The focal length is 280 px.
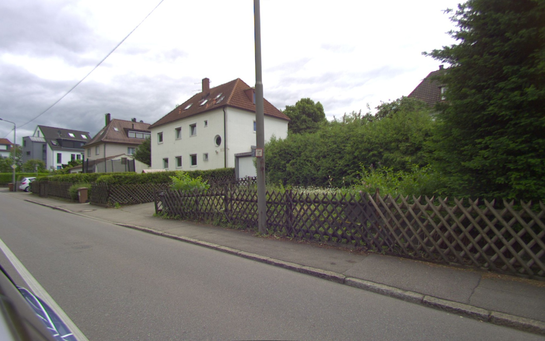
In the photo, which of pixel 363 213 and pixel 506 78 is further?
pixel 363 213

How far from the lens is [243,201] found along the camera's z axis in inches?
296

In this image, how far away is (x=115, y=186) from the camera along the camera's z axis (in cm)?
1463

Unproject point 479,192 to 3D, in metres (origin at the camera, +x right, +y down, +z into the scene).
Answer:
(3.32, 0.35, 4.44)

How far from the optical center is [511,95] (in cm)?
396

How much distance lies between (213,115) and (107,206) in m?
12.9

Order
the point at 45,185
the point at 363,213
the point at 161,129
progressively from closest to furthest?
1. the point at 363,213
2. the point at 45,185
3. the point at 161,129

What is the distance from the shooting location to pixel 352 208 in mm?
5544

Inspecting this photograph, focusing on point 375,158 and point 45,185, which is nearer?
point 375,158

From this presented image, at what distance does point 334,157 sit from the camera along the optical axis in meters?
10.6

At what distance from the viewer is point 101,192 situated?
15.2 m

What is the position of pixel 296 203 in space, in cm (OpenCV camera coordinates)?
(63, 75, 641)

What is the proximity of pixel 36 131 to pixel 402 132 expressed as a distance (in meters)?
85.1

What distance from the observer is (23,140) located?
2571 inches

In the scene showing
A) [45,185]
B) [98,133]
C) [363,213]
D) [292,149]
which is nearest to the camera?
[363,213]

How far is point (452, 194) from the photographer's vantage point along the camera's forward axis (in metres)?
5.39

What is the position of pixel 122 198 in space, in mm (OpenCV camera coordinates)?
(-7509, 1454, 14589)

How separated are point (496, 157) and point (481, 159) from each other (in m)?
0.28

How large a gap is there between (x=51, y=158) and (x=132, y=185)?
65.8m

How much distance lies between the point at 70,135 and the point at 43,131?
600 cm

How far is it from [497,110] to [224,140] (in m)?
20.9

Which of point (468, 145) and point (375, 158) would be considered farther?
point (375, 158)

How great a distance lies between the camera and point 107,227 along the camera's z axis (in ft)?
29.5
